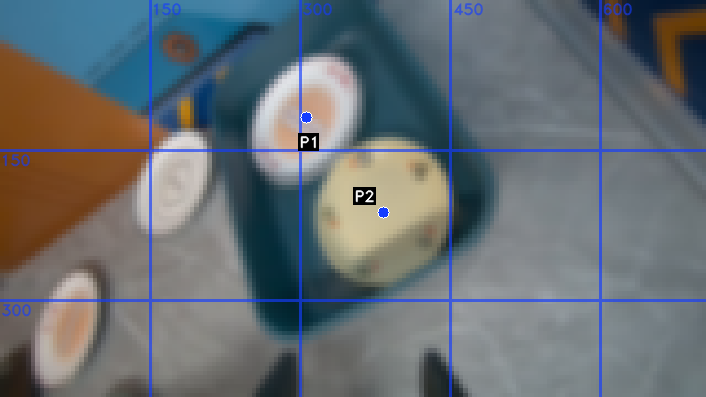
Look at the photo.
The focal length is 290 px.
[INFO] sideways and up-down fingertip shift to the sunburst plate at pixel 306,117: left 74 mm / up 3 mm
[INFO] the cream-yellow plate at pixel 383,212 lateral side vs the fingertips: right
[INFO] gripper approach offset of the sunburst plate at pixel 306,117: 342 mm
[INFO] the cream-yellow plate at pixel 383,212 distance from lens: 329 mm
